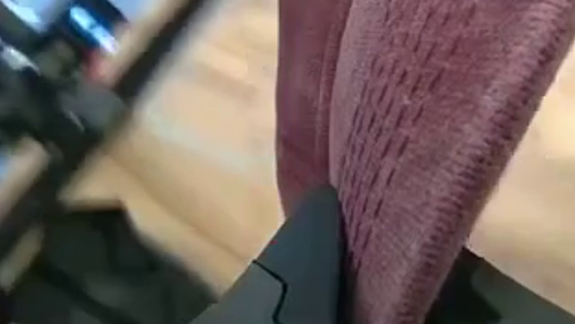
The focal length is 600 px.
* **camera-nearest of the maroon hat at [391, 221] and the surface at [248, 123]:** The maroon hat at [391, 221]
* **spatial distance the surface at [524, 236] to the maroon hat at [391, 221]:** 0.391 m
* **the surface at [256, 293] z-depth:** 0.068 m
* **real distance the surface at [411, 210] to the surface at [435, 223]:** 0.006 m
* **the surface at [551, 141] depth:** 0.460 m
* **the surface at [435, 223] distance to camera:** 0.072 m
